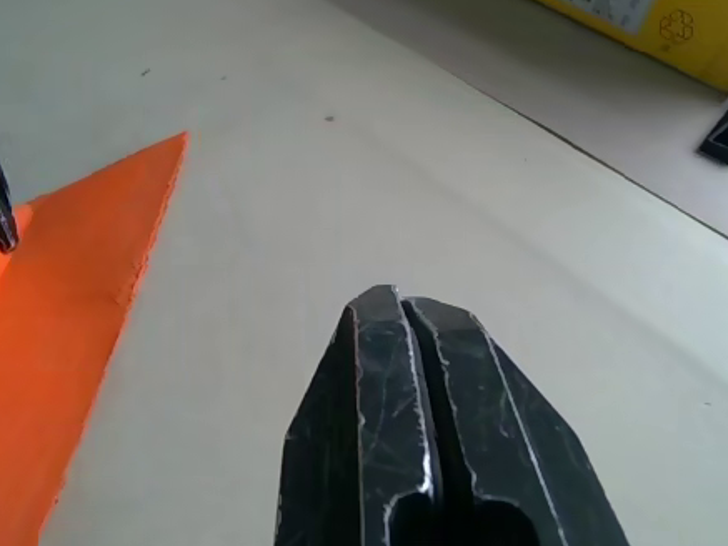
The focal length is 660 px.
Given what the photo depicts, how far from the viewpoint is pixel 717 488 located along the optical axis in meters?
0.17

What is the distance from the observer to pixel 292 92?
0.826ft

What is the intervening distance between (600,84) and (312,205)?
148 mm

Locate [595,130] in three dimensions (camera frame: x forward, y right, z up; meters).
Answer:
(0.258, 0.092, 0.057)

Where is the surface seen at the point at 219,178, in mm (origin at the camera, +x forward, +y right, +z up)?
(217, -48, 31)

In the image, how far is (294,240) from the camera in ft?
0.67

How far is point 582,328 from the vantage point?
0.20 meters

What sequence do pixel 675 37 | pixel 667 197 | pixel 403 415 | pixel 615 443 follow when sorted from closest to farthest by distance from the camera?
pixel 403 415 < pixel 615 443 < pixel 667 197 < pixel 675 37

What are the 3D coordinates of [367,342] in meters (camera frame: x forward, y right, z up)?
(0.075, 0.000, -0.008)

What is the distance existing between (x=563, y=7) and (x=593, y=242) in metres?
0.15

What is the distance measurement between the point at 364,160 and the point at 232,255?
0.06 metres

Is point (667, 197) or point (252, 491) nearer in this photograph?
point (252, 491)

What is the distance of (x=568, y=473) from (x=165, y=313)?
140mm

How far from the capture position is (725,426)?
180mm

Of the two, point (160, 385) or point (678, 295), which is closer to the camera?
point (160, 385)

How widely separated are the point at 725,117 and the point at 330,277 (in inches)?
7.20

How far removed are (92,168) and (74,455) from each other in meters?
0.10

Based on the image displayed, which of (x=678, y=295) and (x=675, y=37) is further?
(x=675, y=37)

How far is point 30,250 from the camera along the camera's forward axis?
0.19 m

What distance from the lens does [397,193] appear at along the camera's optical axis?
223mm

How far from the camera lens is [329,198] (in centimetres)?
21.8

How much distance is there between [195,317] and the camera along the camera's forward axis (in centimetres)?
18.3

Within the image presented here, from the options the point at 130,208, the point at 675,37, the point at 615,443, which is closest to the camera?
the point at 615,443
